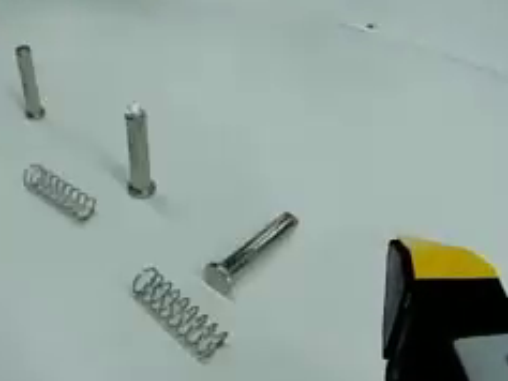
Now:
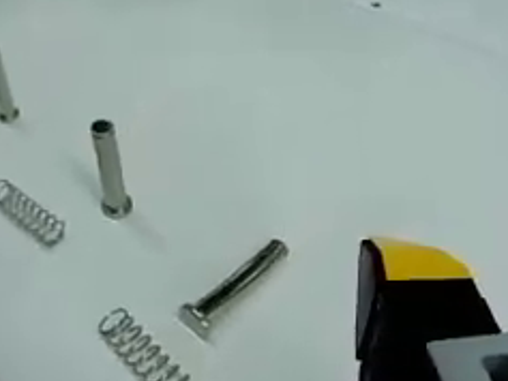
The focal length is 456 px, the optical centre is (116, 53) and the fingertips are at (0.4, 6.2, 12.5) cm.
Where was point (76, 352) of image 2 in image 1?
[109, 312]
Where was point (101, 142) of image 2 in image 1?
[133, 130]
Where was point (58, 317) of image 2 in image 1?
[92, 282]
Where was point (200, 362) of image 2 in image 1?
[225, 314]
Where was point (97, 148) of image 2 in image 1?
[129, 135]
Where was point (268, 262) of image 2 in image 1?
[282, 228]
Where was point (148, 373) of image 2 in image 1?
[180, 324]
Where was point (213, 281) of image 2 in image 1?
[234, 245]
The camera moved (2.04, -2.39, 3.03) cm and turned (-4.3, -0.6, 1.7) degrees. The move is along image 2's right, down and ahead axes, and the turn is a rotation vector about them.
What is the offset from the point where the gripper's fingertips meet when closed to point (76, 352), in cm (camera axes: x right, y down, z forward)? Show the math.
Match in image 1: (109, 312)
Lens distortion: too large to triangulate
Depth ~ 16.5 cm
Right of the camera ~ -1.7 cm
Down from the camera ~ 12.9 cm
Offset = (right, down, depth) - fingertips = (-1.7, 12.9, 16.5) - (0.4, 6.2, 12.5) = (-2.1, 6.7, 4.0) cm
Between the fingers? no
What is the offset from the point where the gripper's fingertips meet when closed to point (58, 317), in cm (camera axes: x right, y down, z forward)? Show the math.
Match in image 1: (92, 282)
Lens distortion: too large to triangulate
Depth ~ 18.2 cm
Right of the camera ~ -2.6 cm
Down from the camera ~ 12.1 cm
Offset = (right, down, depth) - fingertips = (-2.6, 12.1, 18.2) - (0.4, 6.2, 12.5) = (-3.0, 5.9, 5.7) cm
Between the fingers? no
